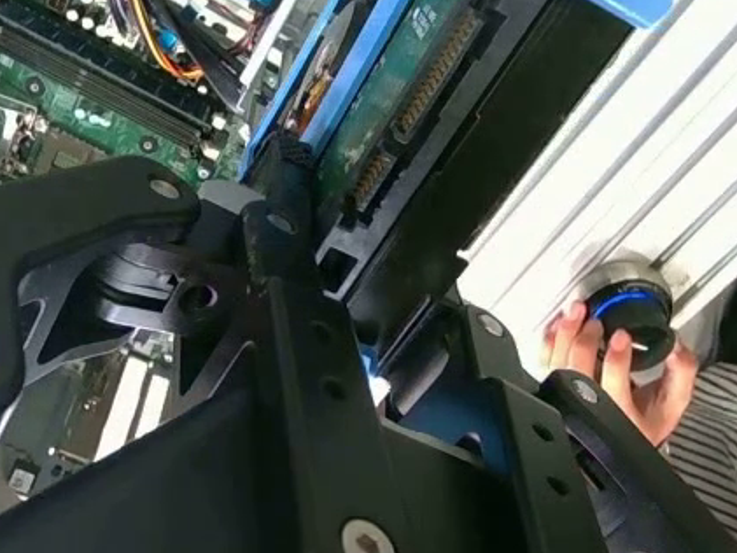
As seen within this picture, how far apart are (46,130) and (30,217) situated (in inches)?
14.62

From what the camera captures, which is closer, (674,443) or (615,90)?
(615,90)

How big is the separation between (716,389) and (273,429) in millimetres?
798

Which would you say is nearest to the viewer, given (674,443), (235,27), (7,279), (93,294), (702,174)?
(7,279)

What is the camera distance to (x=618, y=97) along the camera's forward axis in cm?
44.6

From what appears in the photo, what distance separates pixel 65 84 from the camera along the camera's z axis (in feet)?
1.280

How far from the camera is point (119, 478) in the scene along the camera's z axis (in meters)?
0.065

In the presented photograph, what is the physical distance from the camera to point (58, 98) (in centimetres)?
40.1

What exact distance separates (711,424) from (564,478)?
0.789m

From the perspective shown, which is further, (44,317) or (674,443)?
(674,443)

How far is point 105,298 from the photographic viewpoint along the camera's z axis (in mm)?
102

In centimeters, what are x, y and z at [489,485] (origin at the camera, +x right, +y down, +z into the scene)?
(1.5, 2.7, 9.1)

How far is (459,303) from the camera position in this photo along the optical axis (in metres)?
0.133

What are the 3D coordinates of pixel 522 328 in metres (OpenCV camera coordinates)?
(0.116, 0.039, 0.548)

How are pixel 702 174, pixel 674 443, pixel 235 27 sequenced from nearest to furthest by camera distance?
pixel 235 27, pixel 702 174, pixel 674 443

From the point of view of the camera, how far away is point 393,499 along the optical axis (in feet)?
0.235

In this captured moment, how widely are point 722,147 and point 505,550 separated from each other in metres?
0.458

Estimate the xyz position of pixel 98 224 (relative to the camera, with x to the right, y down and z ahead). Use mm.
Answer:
(-36, -7, 90)

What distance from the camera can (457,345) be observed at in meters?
0.127

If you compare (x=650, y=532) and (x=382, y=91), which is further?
(x=382, y=91)

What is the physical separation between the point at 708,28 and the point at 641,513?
1.323 feet

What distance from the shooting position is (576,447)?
0.374 ft

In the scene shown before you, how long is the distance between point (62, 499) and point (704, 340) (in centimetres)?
83.7
